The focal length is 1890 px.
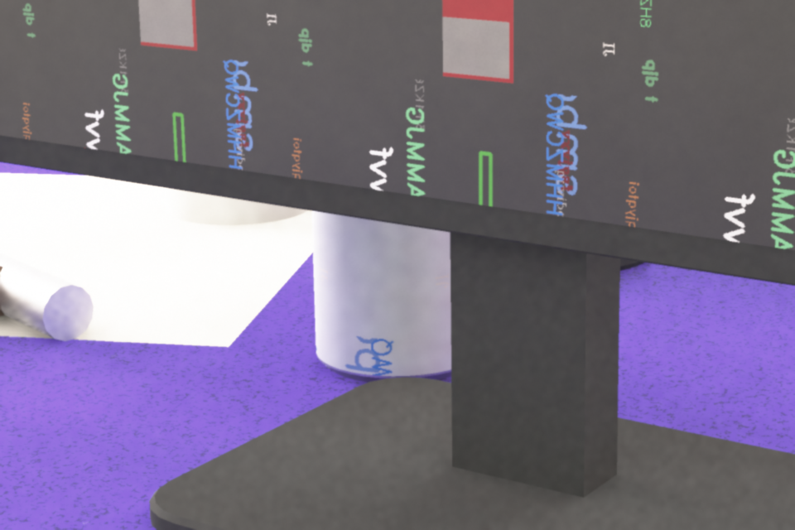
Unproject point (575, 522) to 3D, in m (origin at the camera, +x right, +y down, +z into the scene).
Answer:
(0.061, 0.088, 0.646)

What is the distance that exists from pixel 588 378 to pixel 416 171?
0.094 metres

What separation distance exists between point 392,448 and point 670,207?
0.165m

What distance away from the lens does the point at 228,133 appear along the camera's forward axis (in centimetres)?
70.6

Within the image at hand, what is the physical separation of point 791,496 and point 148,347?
0.328 m

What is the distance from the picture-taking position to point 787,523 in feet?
2.108

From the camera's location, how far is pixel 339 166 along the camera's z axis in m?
0.681

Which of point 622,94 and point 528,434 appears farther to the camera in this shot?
point 528,434

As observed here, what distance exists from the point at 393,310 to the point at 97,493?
0.530ft

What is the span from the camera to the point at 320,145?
0.683 m

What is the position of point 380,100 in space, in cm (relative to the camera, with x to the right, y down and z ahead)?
(-0.6, -5.8, 66.3)

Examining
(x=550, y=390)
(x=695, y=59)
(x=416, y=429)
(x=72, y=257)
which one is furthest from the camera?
(x=72, y=257)

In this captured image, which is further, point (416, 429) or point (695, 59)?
point (416, 429)

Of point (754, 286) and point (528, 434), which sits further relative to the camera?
point (754, 286)

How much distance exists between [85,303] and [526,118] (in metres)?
0.320

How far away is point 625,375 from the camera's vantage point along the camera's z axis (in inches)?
32.31

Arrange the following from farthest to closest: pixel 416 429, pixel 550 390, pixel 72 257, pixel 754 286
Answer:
pixel 72 257, pixel 754 286, pixel 416 429, pixel 550 390

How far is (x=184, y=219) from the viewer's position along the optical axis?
1089 mm

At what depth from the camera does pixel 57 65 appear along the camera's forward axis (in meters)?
0.748

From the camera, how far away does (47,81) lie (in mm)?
753

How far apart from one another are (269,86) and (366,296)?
0.464 ft

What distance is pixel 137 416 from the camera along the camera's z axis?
2.567 ft

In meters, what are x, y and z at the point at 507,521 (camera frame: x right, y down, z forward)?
(0.038, 0.088, 0.649)
